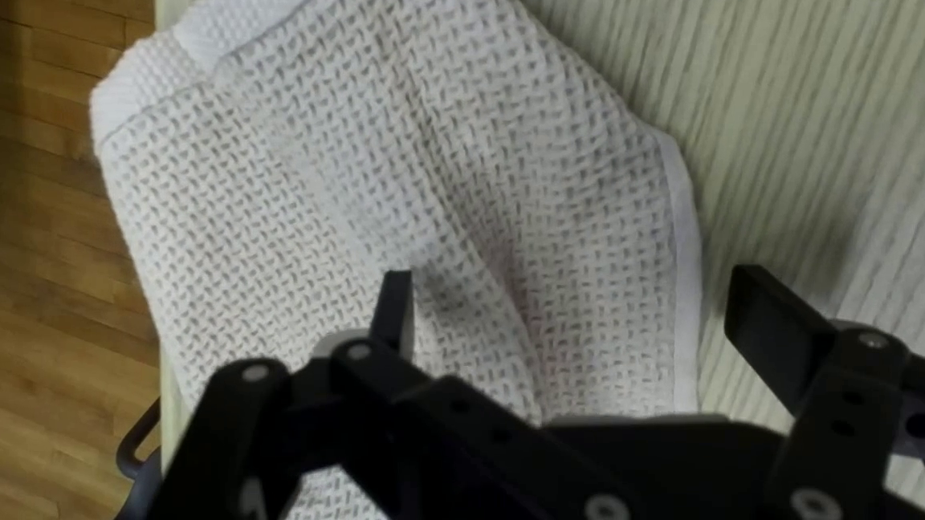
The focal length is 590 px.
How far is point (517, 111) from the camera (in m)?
0.146
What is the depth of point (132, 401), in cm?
131.7
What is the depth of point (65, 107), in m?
1.126
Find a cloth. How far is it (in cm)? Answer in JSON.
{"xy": [356, 129], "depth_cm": 15.2}
